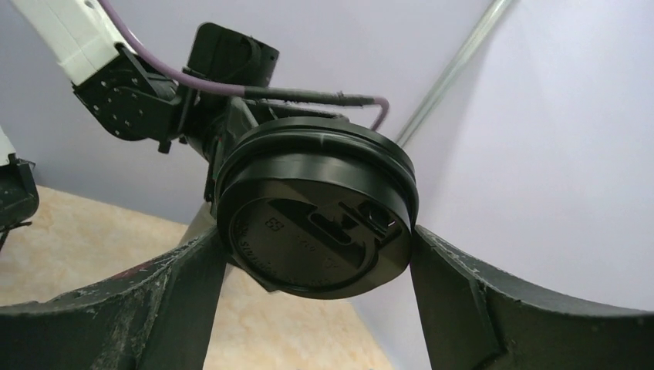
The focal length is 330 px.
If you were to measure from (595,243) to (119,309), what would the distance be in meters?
0.739

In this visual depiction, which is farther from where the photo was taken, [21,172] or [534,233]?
[534,233]

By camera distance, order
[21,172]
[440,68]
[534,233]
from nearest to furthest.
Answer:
[21,172]
[534,233]
[440,68]

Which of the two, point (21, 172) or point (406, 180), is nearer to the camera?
point (406, 180)

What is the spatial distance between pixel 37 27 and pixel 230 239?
277mm

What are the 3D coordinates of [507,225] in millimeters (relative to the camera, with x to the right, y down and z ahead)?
(379, 81, 699)

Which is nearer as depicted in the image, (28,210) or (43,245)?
(28,210)

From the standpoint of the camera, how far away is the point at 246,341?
1.796ft

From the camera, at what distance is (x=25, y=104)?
0.553 metres

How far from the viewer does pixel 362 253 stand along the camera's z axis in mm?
128

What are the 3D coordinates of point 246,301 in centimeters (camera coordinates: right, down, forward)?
(-15.5, 21.8, 63.8)

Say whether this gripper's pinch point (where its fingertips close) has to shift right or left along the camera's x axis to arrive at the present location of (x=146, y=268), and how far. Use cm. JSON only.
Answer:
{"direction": "left", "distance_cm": 4.8}

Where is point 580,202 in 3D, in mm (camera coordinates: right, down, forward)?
(476, 28, 621)

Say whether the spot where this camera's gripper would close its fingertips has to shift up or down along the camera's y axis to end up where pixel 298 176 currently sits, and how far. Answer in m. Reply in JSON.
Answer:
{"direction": "up", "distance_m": 0.024}

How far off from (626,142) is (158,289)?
78.6 cm

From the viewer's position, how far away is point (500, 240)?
70.1 centimetres

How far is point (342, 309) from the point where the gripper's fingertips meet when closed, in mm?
746

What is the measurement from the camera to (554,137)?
684 millimetres

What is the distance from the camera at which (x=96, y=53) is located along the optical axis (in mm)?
268

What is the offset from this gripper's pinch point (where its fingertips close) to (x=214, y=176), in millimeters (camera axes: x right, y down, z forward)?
(-75, -28, 84)

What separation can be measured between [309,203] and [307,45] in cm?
68.3

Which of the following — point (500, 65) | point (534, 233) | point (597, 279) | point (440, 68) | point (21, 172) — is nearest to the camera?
point (21, 172)

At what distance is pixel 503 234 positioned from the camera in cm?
70.0

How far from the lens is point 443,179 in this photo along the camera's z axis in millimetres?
838

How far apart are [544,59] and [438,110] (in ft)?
0.855

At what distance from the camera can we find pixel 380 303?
851mm

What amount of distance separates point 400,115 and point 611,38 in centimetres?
46.6
